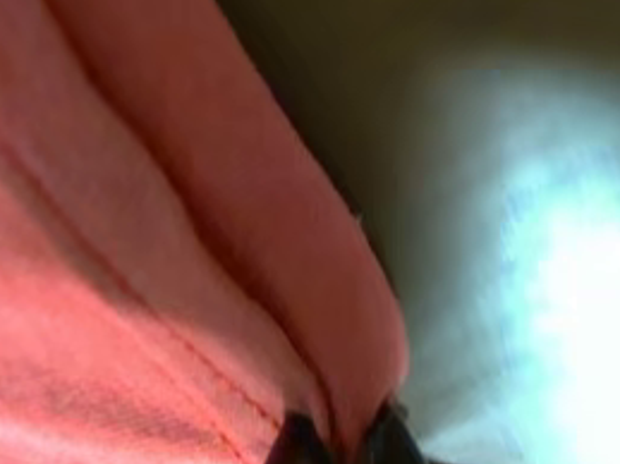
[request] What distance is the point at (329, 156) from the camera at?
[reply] ~7.7 centimetres
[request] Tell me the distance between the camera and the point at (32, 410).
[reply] ~10.1 centimetres
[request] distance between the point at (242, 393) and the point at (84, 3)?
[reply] ~4.7 centimetres
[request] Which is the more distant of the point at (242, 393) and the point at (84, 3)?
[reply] the point at (242, 393)
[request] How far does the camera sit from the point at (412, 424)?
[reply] ~9.5 centimetres
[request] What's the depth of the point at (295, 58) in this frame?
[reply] ~7.1 centimetres
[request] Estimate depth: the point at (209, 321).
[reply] ~8.8 centimetres
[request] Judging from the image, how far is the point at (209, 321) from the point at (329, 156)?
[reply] ~2.5 centimetres
